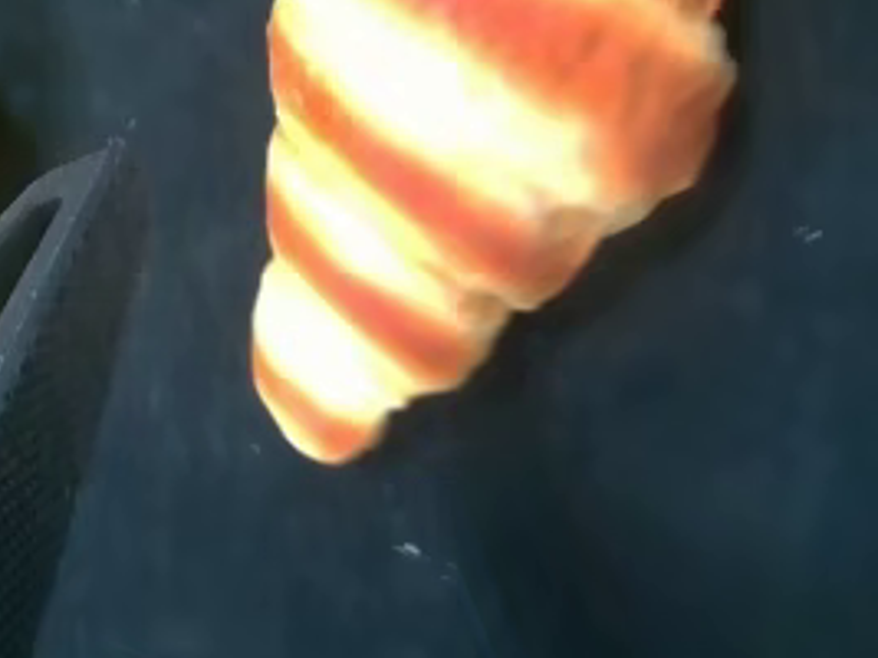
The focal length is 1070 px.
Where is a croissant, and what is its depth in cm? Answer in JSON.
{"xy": [498, 57], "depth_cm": 16.1}
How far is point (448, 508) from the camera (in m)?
0.228
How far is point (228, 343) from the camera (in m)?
0.225
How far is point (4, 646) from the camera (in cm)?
8.5
